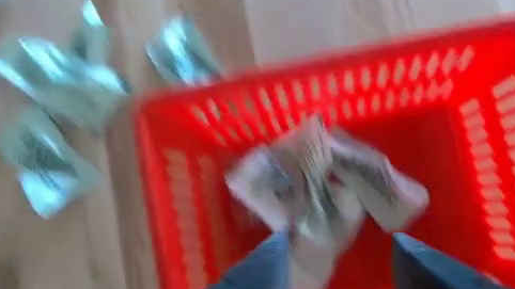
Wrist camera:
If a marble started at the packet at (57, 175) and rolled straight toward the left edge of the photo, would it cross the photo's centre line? No
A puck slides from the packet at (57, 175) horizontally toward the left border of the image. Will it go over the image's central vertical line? No
